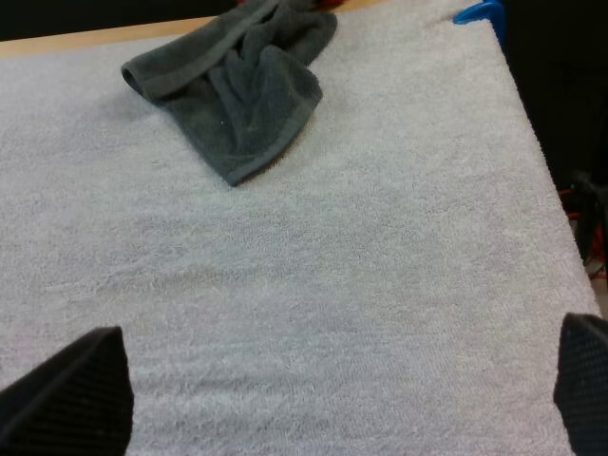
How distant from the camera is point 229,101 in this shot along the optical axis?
0.568 meters

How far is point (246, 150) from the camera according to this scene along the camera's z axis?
0.516m

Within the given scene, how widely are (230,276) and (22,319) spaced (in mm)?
152

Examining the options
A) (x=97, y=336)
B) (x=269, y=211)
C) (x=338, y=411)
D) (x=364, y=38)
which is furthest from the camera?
(x=364, y=38)

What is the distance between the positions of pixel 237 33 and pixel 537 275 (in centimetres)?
38.2

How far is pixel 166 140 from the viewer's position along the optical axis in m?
0.546

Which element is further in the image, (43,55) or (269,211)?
(43,55)

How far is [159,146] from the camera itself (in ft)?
1.773

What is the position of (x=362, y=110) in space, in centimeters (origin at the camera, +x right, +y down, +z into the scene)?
(4.8, -11.7, 53.8)

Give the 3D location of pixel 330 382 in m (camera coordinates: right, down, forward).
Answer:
(0.012, 0.089, 0.354)

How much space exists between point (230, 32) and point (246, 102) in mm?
85

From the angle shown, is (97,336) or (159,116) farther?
(159,116)

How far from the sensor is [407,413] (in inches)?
13.16

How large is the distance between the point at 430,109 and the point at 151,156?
0.258 metres

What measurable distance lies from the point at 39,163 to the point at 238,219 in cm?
22.2

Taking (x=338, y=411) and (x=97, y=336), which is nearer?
(x=97, y=336)

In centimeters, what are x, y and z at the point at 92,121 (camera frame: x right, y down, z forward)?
(-21.8, -11.6, 58.3)

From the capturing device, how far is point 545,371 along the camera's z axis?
0.341 metres

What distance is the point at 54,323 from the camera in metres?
0.413

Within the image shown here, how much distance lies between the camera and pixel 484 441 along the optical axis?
12.54 inches

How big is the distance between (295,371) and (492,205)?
19.6cm

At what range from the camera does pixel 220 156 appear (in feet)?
1.695

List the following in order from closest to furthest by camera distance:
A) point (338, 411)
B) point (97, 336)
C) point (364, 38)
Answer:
point (97, 336)
point (338, 411)
point (364, 38)
